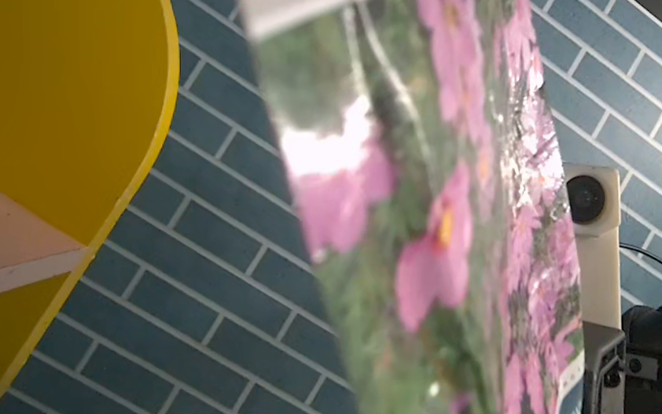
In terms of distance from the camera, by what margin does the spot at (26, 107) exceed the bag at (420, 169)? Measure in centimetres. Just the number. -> 23.5
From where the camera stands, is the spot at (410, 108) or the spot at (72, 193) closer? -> spot at (410, 108)
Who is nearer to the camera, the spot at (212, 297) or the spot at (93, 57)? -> spot at (93, 57)
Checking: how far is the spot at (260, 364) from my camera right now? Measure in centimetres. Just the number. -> 63.9
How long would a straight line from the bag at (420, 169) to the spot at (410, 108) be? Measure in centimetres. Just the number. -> 0.7
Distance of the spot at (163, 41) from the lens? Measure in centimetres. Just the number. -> 28.8
